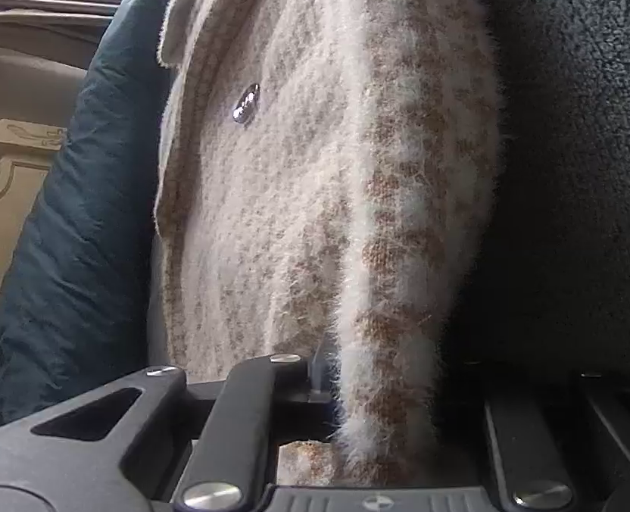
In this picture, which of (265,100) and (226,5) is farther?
(226,5)

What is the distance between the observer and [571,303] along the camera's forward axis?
121mm

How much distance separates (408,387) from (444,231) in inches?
1.20

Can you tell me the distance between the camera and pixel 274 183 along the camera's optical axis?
0.272 meters

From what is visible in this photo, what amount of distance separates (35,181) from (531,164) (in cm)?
173.5

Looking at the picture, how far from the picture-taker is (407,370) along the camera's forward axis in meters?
0.092

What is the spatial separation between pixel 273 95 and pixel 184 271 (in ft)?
0.849

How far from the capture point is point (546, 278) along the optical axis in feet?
0.420

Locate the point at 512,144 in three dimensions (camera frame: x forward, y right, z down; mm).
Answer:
(140, 51, -29)

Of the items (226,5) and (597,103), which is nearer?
(597,103)

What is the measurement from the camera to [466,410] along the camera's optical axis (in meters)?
0.090

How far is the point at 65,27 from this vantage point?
5.403 ft

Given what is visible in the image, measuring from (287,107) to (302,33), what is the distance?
1.50 inches

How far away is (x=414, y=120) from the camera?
0.351 ft

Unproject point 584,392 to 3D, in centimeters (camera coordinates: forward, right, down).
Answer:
(7.9, 4.1, 2.2)

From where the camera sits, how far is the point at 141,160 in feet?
3.218

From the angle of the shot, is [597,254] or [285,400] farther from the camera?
[597,254]
